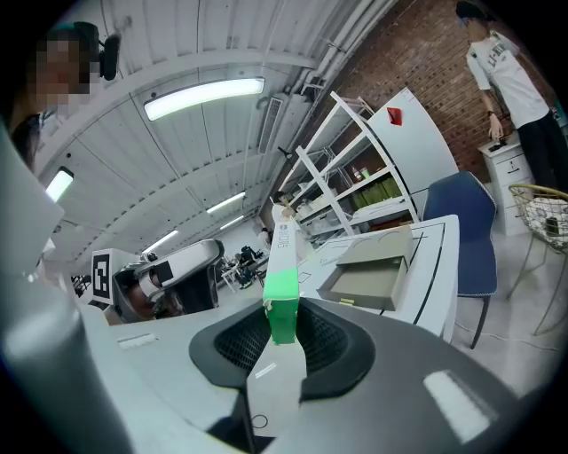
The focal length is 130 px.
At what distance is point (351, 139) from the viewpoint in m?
1.716

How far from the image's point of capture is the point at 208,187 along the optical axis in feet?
9.872

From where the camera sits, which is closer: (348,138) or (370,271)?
(370,271)

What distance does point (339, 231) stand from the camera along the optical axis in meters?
2.398

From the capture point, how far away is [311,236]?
2919 mm

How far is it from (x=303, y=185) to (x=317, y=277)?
87.51 inches

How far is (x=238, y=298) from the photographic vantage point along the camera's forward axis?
3.376 meters

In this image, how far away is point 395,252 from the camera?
0.302 metres

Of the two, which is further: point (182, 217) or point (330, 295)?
point (182, 217)

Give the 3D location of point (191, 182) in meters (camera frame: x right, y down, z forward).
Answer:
(-1.760, -0.903, 2.180)

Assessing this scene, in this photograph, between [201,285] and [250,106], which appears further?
[250,106]

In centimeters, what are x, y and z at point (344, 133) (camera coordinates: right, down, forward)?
(95.4, -151.0, 173.2)

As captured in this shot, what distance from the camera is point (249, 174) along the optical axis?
3637 mm

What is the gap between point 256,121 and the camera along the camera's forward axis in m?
1.949

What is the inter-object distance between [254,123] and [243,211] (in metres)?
3.843

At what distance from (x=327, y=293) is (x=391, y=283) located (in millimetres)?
181

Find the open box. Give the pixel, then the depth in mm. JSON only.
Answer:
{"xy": [368, 270], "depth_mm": 376}

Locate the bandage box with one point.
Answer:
(282, 276)

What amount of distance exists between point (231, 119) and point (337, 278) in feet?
7.990
